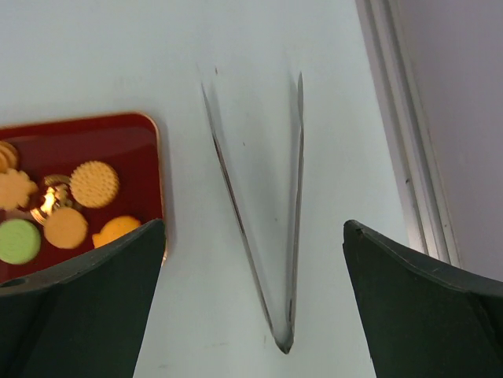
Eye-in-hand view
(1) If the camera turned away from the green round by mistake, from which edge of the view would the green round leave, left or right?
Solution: left
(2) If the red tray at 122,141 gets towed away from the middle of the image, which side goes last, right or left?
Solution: right
